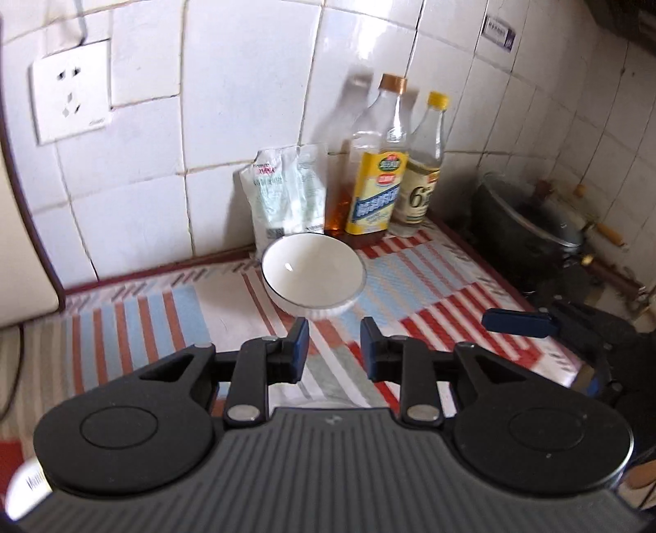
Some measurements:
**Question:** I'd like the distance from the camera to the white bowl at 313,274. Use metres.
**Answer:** About 0.377 metres.

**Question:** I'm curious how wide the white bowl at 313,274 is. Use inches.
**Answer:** About 4.5 inches.

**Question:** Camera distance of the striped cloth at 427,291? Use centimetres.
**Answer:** About 42.7 centimetres.

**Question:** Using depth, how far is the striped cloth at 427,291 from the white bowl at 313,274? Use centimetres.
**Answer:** About 17.1 centimetres.

